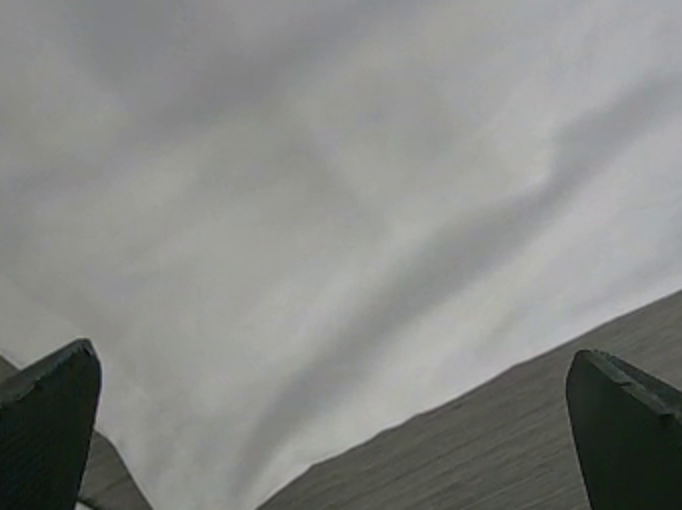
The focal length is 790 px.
the cloth at column 313, row 95 offset from fingertips along pointing direction ... 0.069 m
